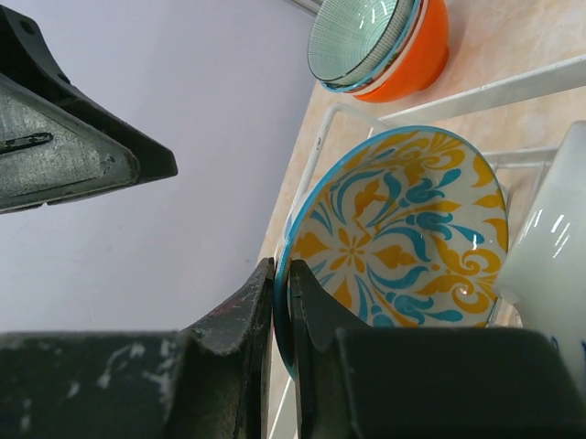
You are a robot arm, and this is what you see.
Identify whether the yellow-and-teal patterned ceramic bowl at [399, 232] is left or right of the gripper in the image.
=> right
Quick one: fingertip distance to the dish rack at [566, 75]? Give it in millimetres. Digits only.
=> 112
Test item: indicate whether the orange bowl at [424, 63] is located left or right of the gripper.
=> right
